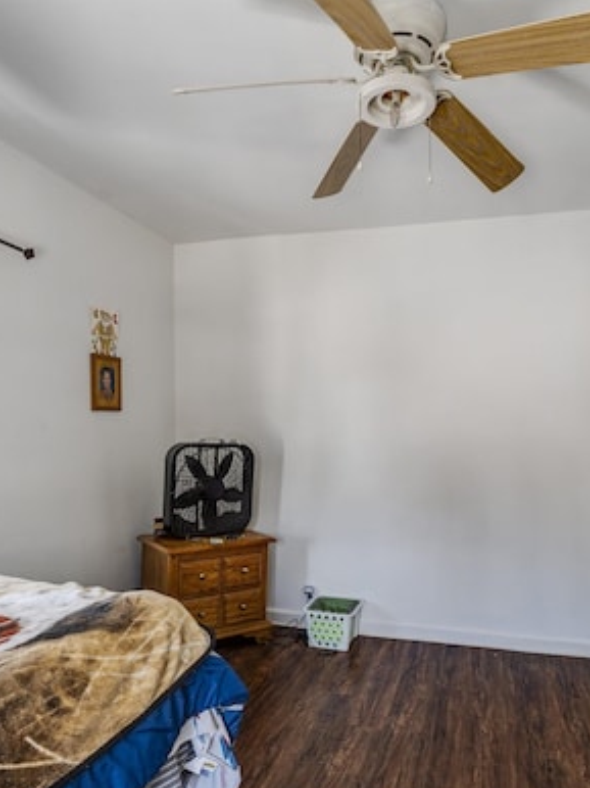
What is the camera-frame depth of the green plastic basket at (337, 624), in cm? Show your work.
Edge pixels: (305, 624), (359, 624)
Actual size parallel to the image plane ≈ 30.3 cm
Apparent size = 359 − 305 = 54 px
Focal length ≈ 560 px
Depth = focal length × actual size ÷ apparent size = 560 × 30.3 ÷ 54 = 314.2 cm
